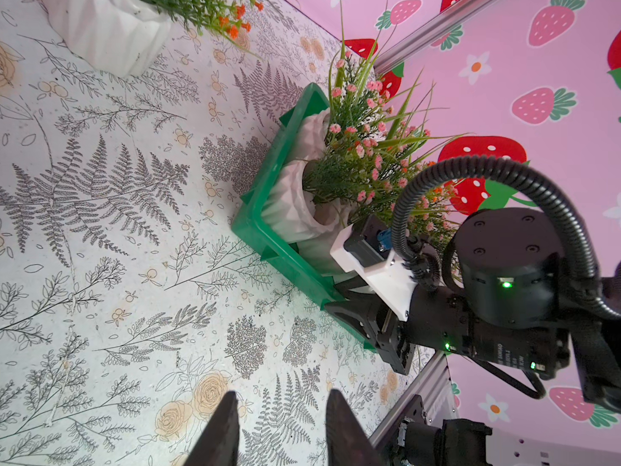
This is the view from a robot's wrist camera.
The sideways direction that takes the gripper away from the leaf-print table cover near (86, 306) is right.
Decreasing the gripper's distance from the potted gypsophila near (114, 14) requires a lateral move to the left.
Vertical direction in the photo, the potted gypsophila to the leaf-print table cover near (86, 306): down.
